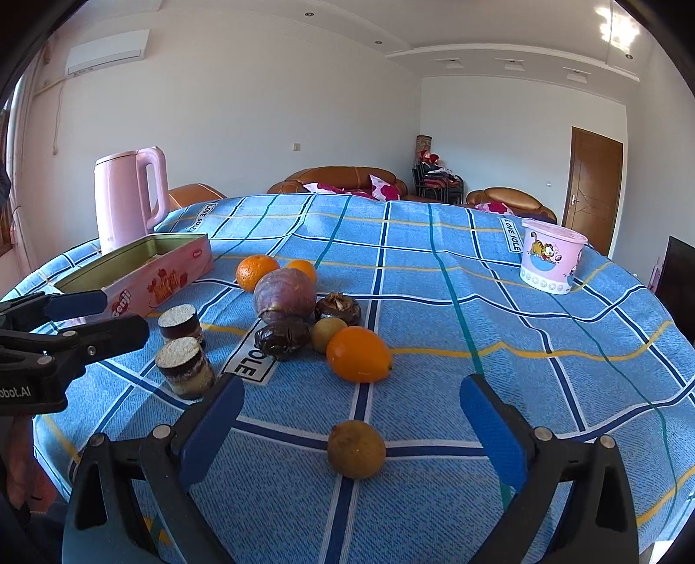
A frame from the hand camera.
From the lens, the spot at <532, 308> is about 24.9 cm away.
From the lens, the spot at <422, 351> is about 18.5 cm away.
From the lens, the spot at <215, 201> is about 53.2 cm away.
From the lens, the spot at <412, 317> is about 22.5 cm away.
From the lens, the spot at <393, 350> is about 18.8 cm away.
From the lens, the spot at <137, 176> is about 36.1 cm away.
